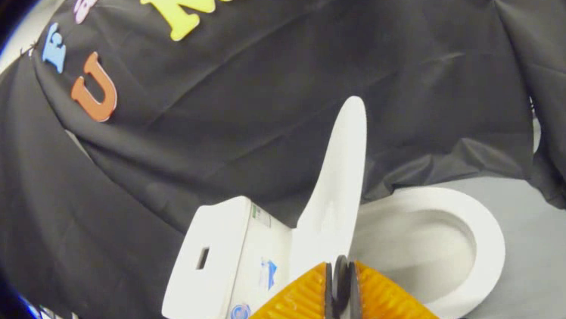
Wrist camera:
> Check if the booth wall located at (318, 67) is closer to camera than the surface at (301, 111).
Yes.
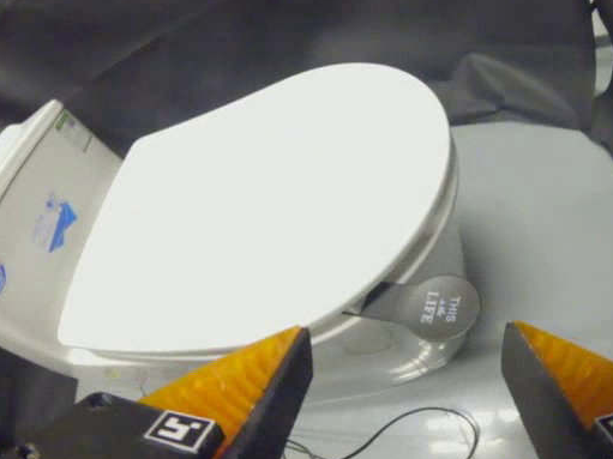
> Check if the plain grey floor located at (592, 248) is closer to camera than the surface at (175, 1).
Yes.
